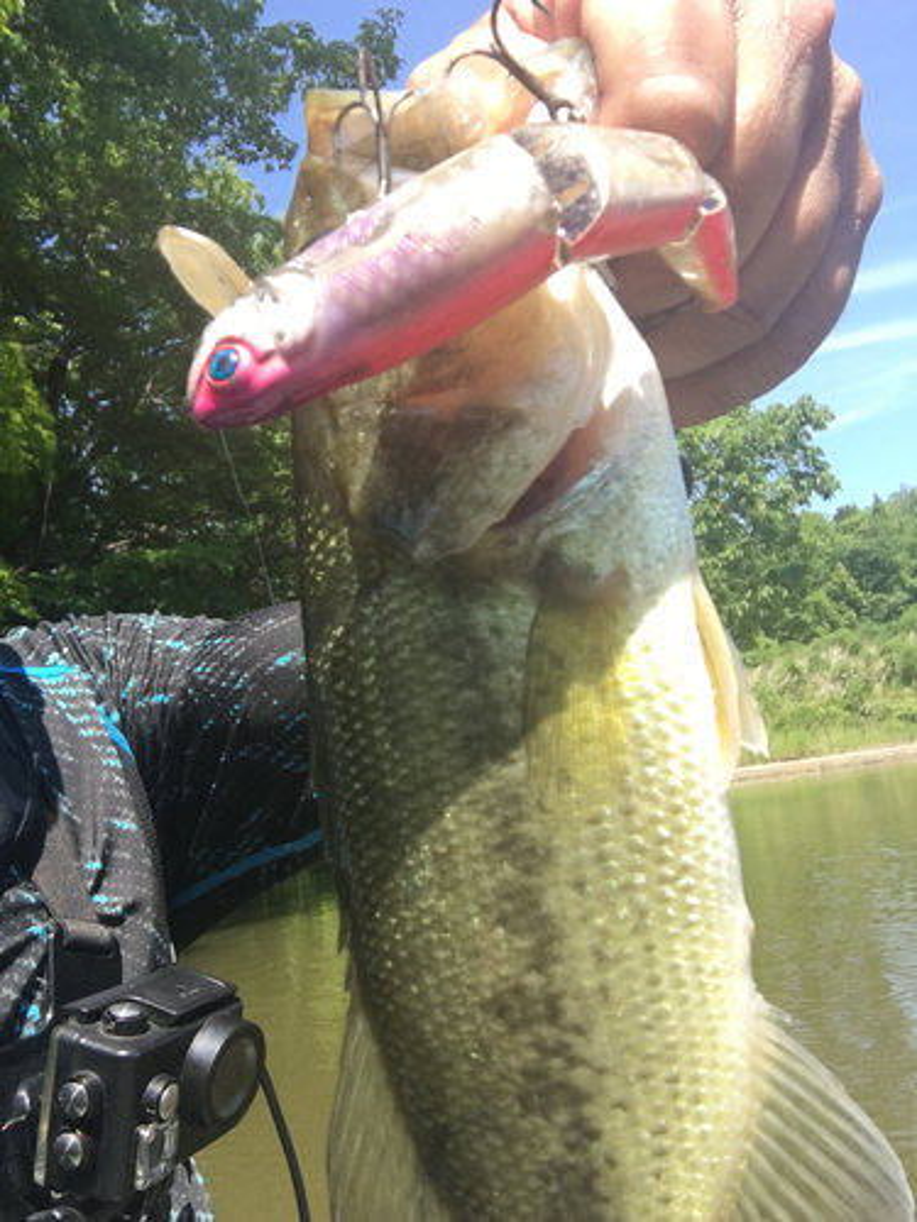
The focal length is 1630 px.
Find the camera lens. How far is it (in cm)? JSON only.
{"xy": [221, 1074], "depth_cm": 53.3}
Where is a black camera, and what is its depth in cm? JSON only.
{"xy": [143, 1083], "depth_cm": 51.9}
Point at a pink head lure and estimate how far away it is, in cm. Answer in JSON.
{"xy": [458, 260], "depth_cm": 38.2}
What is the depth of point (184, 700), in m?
0.648
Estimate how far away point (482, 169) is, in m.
0.389
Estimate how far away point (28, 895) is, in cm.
56.7
